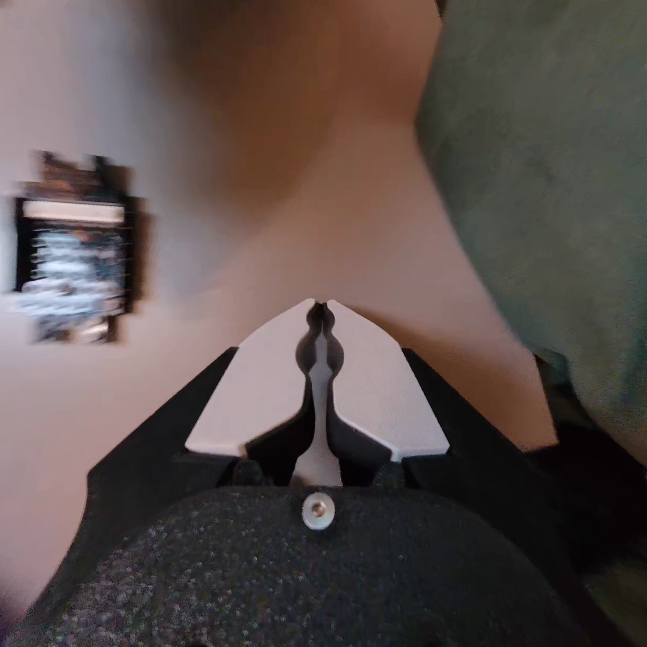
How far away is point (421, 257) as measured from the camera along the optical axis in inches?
6.39

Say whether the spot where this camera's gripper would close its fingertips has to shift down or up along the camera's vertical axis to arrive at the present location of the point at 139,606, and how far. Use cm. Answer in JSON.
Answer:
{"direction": "down", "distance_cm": 4.9}

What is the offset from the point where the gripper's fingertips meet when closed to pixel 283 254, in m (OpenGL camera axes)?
(-0.022, 0.030, -0.011)

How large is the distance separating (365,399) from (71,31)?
237 mm

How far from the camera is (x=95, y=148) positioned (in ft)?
0.476

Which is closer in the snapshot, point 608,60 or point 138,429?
point 138,429

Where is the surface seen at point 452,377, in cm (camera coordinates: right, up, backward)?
(7.8, -3.3, -16.3)

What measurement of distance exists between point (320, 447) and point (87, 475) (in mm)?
124

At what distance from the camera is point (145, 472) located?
0.189 feet

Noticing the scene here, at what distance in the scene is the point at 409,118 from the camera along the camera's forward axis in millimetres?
161

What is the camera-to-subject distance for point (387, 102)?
160 millimetres

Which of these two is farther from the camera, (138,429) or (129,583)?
(138,429)

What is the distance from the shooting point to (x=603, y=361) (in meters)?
0.125

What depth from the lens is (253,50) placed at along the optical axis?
0.152 meters

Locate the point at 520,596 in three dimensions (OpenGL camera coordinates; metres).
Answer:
(0.029, -0.040, -0.040)

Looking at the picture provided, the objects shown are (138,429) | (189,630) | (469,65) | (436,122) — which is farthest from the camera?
(436,122)

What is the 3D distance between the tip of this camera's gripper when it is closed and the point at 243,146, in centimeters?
10.0

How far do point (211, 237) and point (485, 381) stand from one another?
0.594 feet

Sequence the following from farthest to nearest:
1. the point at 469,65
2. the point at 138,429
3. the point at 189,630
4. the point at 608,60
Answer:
the point at 469,65 > the point at 608,60 > the point at 138,429 > the point at 189,630

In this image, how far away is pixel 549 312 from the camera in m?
0.135

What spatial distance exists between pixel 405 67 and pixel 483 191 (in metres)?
0.095

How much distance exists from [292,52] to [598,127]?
154 mm

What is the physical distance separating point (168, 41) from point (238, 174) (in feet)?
0.259

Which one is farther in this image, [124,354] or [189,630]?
[124,354]

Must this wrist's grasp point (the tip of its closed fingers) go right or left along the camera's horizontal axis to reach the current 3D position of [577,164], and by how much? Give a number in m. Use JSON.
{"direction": "right", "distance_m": 0.096}

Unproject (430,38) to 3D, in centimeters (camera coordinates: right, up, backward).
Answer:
(6.4, 17.0, -16.2)

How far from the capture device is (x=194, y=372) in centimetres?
15.0
